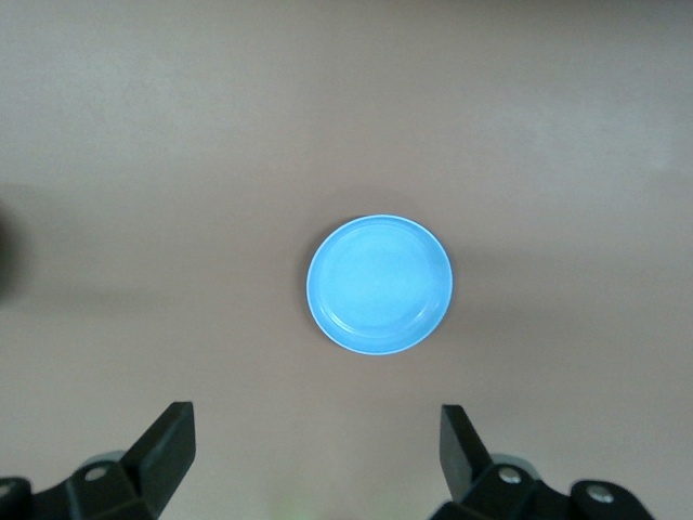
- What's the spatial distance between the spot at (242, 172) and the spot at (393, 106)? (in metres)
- approx. 0.213 metres
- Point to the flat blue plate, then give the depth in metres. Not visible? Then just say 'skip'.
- (380, 284), 0.583 metres
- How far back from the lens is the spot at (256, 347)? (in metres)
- approx. 0.601 metres
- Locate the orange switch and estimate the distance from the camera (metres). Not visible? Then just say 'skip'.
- skip
